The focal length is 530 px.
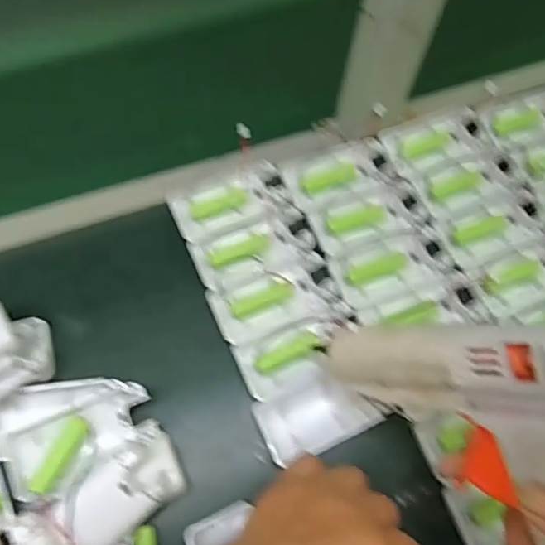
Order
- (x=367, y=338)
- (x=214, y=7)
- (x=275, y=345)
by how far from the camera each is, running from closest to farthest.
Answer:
1. (x=367, y=338)
2. (x=275, y=345)
3. (x=214, y=7)

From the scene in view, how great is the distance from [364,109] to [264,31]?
26.0 cm

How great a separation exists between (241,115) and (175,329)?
0.35m

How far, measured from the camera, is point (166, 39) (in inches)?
24.97

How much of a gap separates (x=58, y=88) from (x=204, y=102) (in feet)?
0.58

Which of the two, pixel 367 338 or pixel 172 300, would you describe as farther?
pixel 172 300

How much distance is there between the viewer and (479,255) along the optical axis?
446mm

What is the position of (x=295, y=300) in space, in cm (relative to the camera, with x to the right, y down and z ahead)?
(1.7, 2.1, 42.6)

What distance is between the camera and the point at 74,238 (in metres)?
0.44

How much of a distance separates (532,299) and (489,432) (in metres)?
0.16

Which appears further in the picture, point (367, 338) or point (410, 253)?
point (410, 253)

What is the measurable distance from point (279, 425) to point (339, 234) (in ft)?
0.52

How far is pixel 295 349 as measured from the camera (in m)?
0.40

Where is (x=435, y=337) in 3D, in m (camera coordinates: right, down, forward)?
(0.094, 0.037, 0.318)

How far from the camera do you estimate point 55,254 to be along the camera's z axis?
1.430 feet

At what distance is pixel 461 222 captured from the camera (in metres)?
0.45

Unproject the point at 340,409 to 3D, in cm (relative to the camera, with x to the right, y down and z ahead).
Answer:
(4.9, 9.9, 40.1)

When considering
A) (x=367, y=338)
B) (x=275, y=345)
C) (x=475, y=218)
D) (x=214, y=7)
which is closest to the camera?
(x=367, y=338)

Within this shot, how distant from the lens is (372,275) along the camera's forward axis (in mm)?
433

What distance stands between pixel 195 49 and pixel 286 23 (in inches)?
4.64

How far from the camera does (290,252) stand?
0.43 metres

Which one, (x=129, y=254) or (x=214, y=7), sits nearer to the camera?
(x=129, y=254)

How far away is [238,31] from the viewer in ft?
2.04
